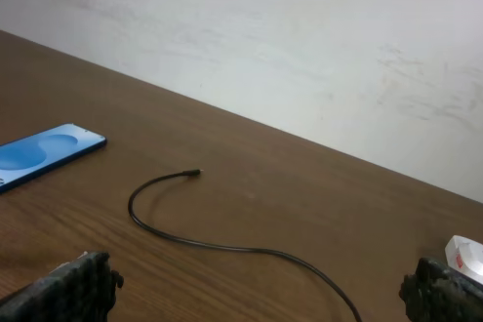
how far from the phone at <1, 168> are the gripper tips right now It measures 39.5 centimeters.
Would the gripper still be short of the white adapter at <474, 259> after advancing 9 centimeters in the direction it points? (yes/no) Yes.
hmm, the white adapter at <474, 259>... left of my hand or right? The answer is right.
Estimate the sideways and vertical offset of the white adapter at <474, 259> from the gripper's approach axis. Move 21.9 centimeters to the right and 16.5 centimeters down.
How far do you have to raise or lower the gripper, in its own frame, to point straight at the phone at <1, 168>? For the arm to point straight at the phone at <1, 168>, its up/down shift in the gripper frame is 9.0 centimeters down.
